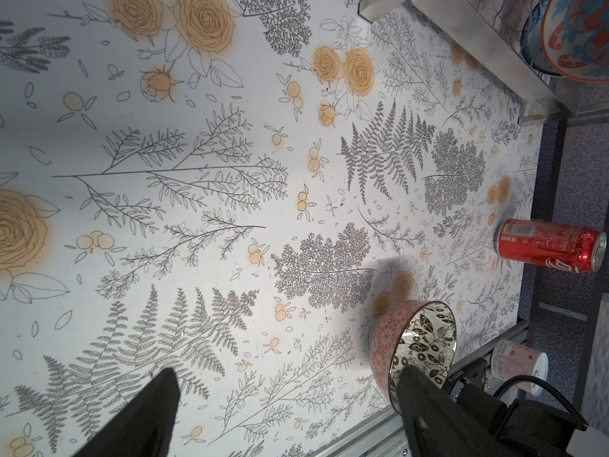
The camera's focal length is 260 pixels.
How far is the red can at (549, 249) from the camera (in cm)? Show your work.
True size ≈ 6.3 cm
Endpoints: (547, 267), (552, 223)
Size in the image = sqrt((552 - 547)^2 + (267 - 223)^2) = 44 px
Depth = focal length * true size / size in the image = 260 * 6.3 / 44 = 37.2 cm
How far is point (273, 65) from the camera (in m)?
0.210
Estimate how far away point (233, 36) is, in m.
0.191
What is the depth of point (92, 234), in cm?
16.3
